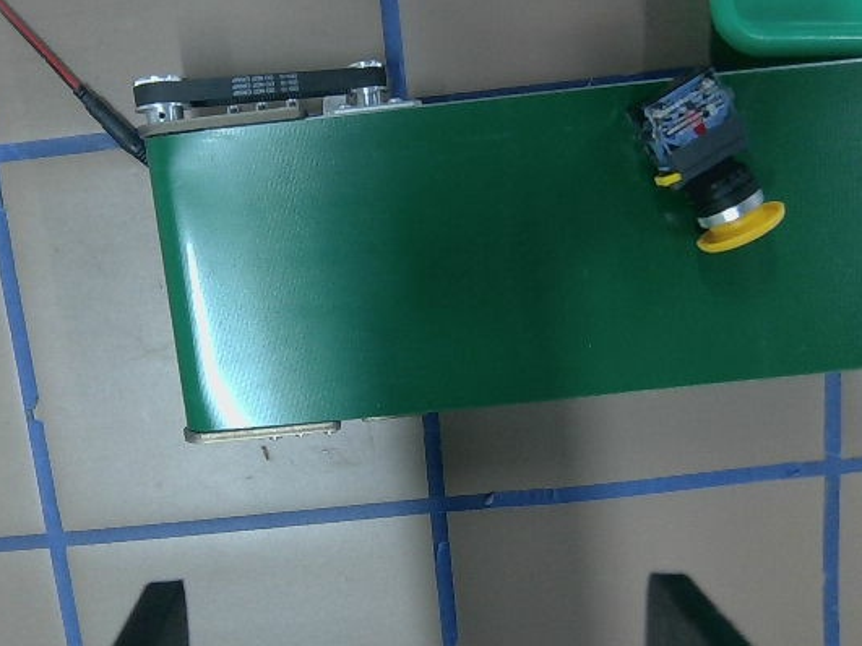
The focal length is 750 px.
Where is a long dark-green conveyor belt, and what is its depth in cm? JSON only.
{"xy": [486, 252], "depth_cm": 36.5}
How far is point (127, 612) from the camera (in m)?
0.481
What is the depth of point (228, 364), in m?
0.375
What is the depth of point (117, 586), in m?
0.478
